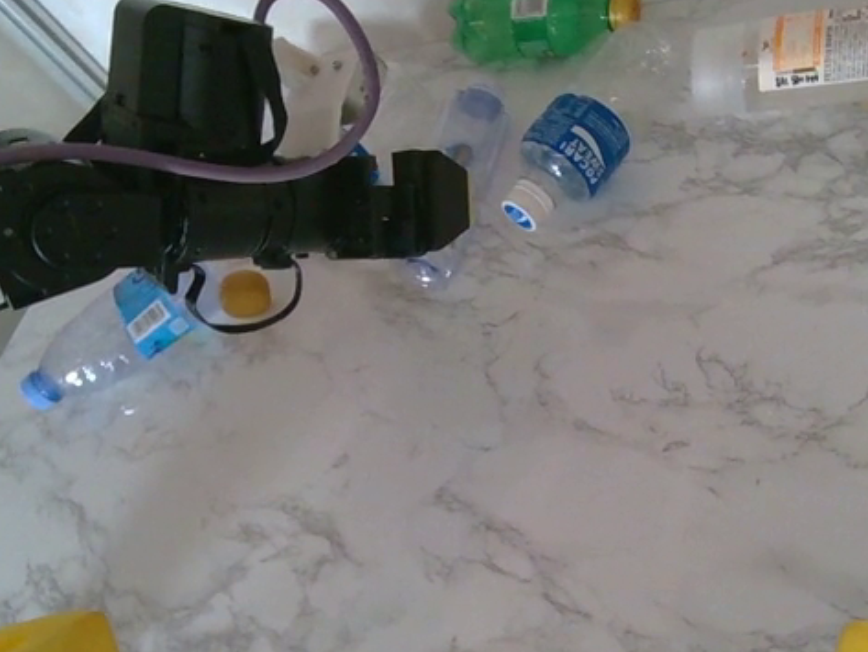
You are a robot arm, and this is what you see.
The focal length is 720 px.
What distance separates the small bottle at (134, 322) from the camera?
59.2 centimetres.

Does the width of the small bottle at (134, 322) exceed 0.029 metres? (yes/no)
Yes.

